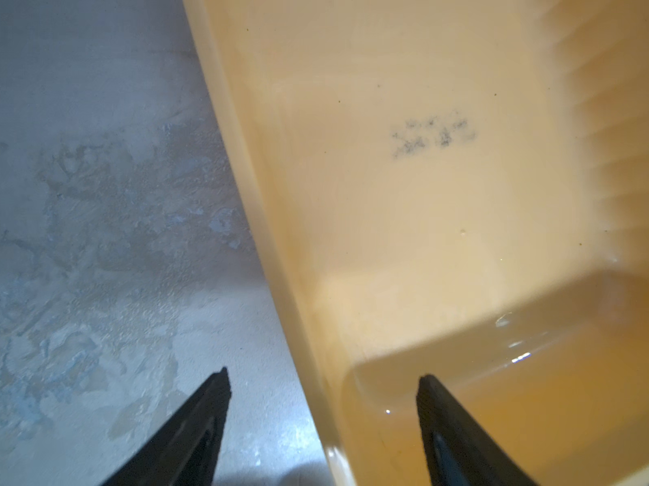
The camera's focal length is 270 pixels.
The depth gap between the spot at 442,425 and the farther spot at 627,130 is 10 centimetres.
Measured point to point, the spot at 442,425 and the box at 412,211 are 12 centimetres apart.
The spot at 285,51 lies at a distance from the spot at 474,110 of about 13 centimetres.
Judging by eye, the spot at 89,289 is 16 centimetres from the camera.
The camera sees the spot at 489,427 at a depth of 16 centimetres.
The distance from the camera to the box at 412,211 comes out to 18 centimetres.
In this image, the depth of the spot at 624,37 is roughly 17 centimetres.
